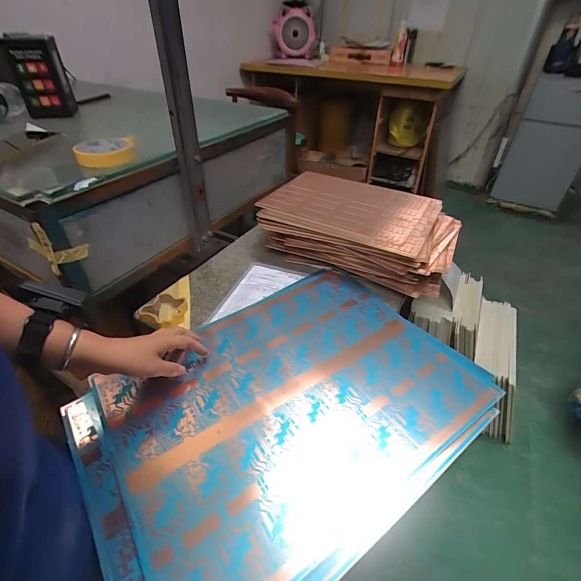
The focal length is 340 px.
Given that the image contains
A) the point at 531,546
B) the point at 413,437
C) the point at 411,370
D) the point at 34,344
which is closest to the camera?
the point at 34,344

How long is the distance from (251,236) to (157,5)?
0.460m

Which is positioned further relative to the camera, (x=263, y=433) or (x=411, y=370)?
(x=411, y=370)

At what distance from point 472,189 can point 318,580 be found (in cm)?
240.7

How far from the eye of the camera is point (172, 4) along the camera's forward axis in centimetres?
50.7

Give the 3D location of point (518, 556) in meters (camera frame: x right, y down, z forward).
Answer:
(0.517, 0.603, 0.776)

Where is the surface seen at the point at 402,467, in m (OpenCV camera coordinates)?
(0.138, 0.218, 0.423)

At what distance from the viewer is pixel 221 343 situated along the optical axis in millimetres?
568

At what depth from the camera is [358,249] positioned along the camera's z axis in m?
0.670

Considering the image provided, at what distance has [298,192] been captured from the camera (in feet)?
2.723

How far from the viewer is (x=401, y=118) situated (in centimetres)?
182.6

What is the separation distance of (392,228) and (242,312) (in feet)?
1.100

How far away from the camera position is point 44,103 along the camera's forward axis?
2.453ft

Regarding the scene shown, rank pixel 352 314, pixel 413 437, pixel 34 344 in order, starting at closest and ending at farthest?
pixel 34 344
pixel 413 437
pixel 352 314

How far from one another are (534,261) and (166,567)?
1835mm

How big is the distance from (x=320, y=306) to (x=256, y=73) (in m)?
1.881

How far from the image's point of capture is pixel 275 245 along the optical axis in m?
0.778

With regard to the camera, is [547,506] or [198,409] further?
[547,506]

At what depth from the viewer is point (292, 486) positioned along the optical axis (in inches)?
15.93

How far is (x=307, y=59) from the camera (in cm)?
194.9

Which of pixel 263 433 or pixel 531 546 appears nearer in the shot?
pixel 263 433

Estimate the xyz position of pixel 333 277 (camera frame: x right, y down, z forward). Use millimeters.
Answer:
(90, -26, 720)

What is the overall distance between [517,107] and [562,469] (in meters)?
2.024
